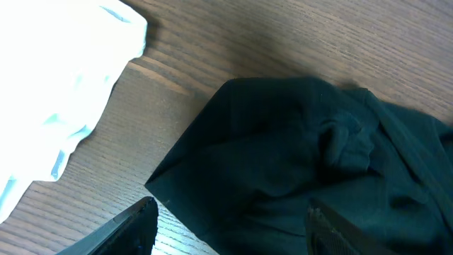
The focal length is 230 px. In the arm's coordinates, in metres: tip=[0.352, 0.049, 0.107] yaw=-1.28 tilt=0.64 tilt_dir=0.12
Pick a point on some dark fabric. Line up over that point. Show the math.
Dark fabric: at (290, 141)
Where the gripper would land: (211, 187)
Gap right in the picture ~ 0.071 m
Gap up in the picture ~ 0.041 m
Picture right, in the arm's axes = (cos(yaw), sin(yaw)) = (cos(-1.28), sin(-1.28)) = (0.287, -0.958)
Picture up, in the arm's axes = (-sin(yaw), cos(yaw)) = (0.958, 0.287)
Move = gap right * picture right + gap up * picture up = 0.071 * (0.287, -0.958) + 0.041 * (0.958, 0.287) = (0.060, -0.056) m
New position = tip + move = (0.352, 0.049) + (0.060, -0.056) = (0.412, -0.007) m
Length of the move = sqrt(0.060**2 + (-0.056)**2) = 0.082 m
Already lined up (within 0.02 m)? 0.082 >= 0.02, so no
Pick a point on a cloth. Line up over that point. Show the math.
Cloth: at (73, 40)
Where the gripper would land: (211, 187)
Gap right in the picture ~ -0.114 m
Gap up in the picture ~ 0.114 m
Picture right, in the arm's axes = (cos(yaw), sin(yaw)) = (cos(-1.28), sin(-1.28)) = (0.287, -0.958)
Picture up, in the arm's axes = (-sin(yaw), cos(yaw)) = (0.958, 0.287)
Move = gap right * picture right + gap up * picture up = -0.114 * (0.287, -0.958) + 0.114 * (0.958, 0.287) = (0.076, 0.142) m
New position = tip + move = (0.352, 0.049) + (0.076, 0.142) = (0.428, 0.191) m
Length of the move = sqrt(0.076**2 + 0.142**2) = 0.161 m
Already lined up (within 0.02 m)? 0.161 >= 0.02, so no
